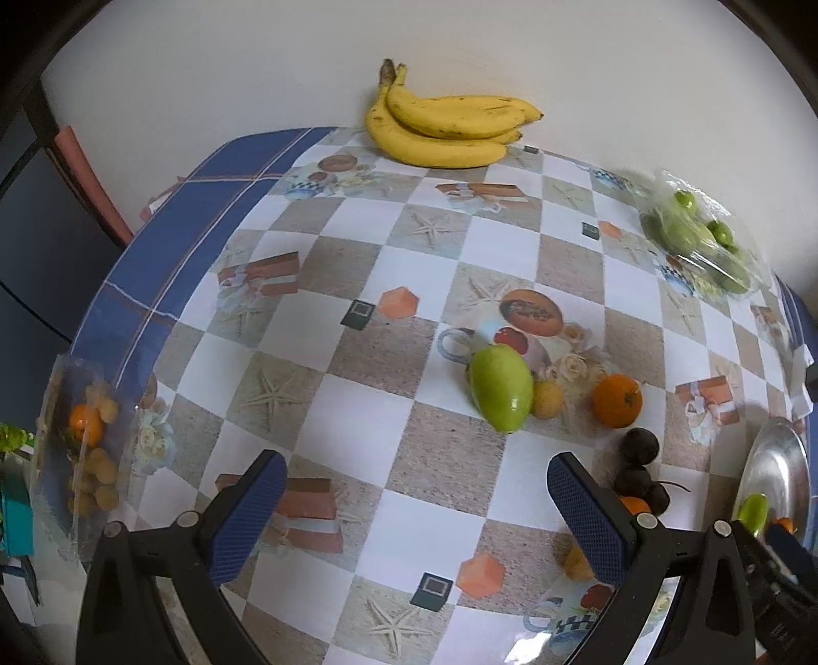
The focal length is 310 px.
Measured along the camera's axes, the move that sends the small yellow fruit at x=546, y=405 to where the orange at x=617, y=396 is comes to 0.048 m to the right, 0.005 m up and 0.013 m back.
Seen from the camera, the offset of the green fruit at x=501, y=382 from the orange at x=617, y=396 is 0.081 m to the left, 0.010 m up and 0.004 m forward.
